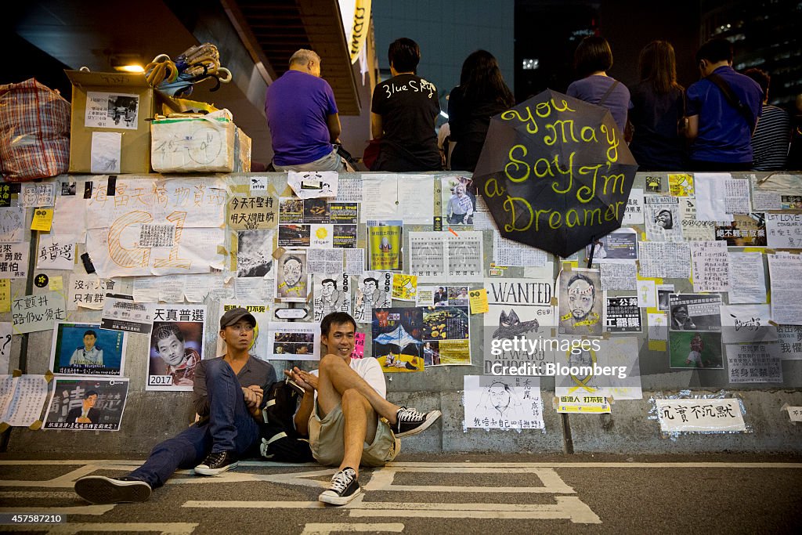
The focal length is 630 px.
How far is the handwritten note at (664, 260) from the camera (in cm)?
468.0
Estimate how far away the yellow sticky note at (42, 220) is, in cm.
480.1
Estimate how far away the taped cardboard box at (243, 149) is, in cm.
505.7
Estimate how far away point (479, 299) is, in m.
4.598
